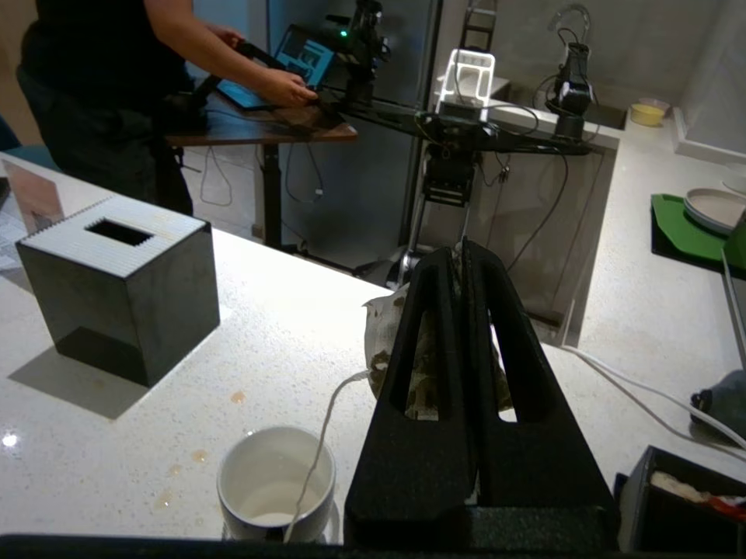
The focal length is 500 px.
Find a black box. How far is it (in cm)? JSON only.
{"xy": [120, 262], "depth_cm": 49.3}
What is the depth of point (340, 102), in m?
1.48
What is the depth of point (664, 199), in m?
1.14
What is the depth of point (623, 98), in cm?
205.2
